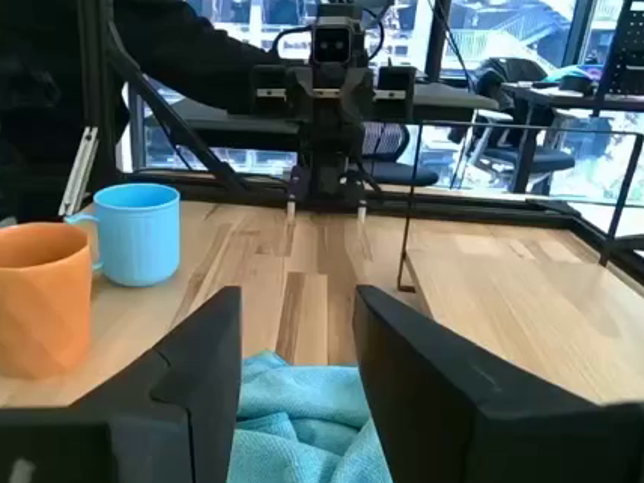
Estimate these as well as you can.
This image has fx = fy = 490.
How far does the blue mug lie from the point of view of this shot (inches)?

18.5 inches

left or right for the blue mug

left

